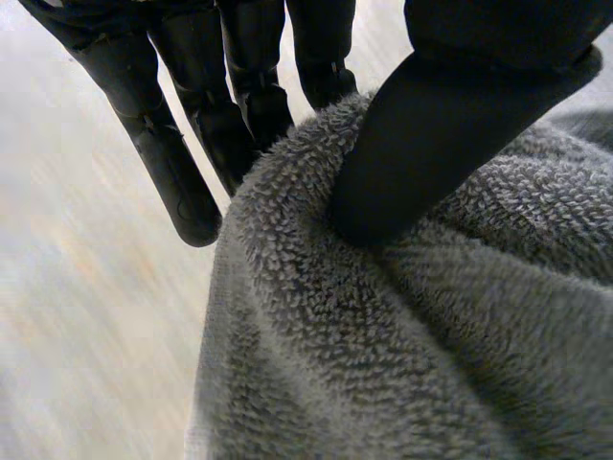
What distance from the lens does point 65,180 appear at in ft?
1.588

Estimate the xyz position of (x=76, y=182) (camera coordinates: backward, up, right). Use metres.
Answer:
(-0.487, 0.066, -0.302)

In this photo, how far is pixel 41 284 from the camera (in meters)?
0.456

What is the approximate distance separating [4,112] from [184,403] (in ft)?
1.450

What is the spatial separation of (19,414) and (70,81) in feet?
1.385

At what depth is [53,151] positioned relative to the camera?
1.599 ft

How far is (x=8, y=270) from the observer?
0.451 meters

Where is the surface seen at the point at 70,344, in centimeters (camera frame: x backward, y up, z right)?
(-45.1, -13.5, -28.7)

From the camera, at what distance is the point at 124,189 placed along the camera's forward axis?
49.7 centimetres

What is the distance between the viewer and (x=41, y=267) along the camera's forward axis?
45.9 cm

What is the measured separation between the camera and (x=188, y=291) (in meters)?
0.491

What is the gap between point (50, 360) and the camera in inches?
17.46

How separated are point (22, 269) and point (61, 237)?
0.057 meters

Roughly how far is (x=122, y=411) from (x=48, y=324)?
0.138m

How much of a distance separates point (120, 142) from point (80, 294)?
206 millimetres

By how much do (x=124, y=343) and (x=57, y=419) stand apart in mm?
106

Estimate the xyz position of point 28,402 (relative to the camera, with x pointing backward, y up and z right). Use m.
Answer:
(-0.432, -0.196, -0.323)

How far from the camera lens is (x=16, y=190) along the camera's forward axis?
470 millimetres
